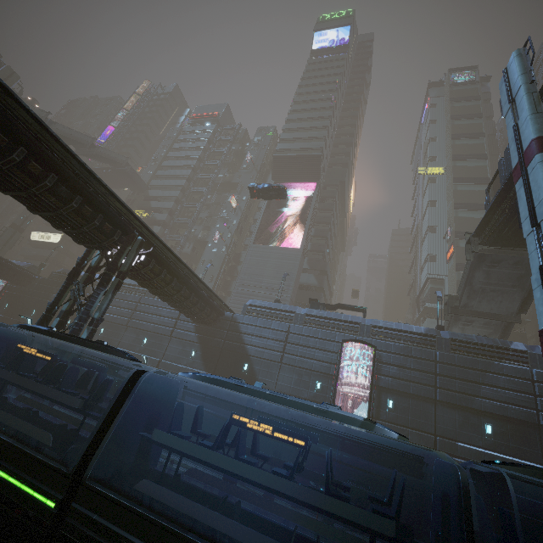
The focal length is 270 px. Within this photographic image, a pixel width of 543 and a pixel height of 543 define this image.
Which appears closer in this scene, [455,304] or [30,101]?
[455,304]

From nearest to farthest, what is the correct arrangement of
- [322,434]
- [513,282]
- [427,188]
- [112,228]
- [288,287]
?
1. [112,228]
2. [322,434]
3. [513,282]
4. [288,287]
5. [427,188]

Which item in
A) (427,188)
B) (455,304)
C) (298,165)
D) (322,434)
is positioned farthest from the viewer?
(427,188)

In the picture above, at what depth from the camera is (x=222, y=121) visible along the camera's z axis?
66.2 meters

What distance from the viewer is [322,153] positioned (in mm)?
49625

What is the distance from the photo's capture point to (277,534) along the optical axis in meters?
7.07

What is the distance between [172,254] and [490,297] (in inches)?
1068

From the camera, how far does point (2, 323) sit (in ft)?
115

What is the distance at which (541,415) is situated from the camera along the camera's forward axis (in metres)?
18.0

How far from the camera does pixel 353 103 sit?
207 ft

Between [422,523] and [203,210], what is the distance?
52707mm

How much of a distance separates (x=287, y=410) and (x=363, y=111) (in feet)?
256

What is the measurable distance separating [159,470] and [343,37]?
8398 cm

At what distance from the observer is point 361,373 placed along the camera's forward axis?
21.9 meters

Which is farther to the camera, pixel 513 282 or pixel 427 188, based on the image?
pixel 427 188

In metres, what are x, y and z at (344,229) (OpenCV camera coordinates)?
(17.86, -10.22, 66.06)

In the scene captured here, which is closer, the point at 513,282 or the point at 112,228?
the point at 112,228

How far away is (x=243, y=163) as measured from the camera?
194 ft

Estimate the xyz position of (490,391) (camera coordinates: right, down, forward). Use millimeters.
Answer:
(15588, 8533, 19297)

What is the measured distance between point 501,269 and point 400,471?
17.9 meters

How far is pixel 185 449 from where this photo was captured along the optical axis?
6438 mm

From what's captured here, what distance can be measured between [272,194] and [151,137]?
6633 cm

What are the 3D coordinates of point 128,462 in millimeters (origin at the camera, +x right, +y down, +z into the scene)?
(-3982, 5329, 7562)
